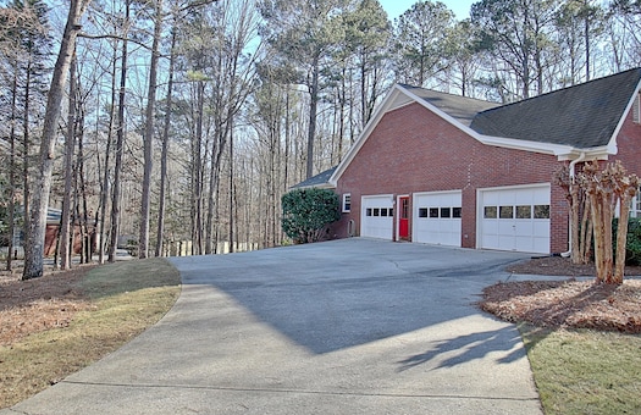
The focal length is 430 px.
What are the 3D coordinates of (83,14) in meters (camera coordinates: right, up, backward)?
(-6.02, 4.91, -10.60)

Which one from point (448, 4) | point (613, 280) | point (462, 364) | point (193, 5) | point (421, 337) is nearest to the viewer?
point (462, 364)

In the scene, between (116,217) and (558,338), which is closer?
(558,338)

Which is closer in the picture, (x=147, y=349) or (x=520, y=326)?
(x=147, y=349)

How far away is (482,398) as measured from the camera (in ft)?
11.2

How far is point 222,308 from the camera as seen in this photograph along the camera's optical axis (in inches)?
247

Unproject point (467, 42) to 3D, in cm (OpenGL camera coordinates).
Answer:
(878, 996, -2599)

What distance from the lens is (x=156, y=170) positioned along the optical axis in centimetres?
3415

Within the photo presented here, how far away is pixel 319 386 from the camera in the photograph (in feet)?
11.9

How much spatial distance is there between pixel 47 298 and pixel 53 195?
22.3 meters

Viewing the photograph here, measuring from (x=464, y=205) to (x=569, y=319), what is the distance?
9.25 meters

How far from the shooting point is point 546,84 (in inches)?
987

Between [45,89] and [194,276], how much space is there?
1490cm

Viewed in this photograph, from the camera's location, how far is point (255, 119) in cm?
2934

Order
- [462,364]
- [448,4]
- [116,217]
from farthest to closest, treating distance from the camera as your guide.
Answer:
[448,4]
[116,217]
[462,364]

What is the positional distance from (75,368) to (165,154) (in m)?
19.4

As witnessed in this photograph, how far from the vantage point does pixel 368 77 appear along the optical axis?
2967 cm

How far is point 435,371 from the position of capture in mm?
3934

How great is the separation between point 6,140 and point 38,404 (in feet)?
58.8

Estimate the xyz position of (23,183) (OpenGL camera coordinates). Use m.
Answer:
(-12.74, 1.03, -18.09)

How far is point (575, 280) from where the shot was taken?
8.35 m

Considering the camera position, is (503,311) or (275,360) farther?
(503,311)

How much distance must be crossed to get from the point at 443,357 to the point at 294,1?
25.5m
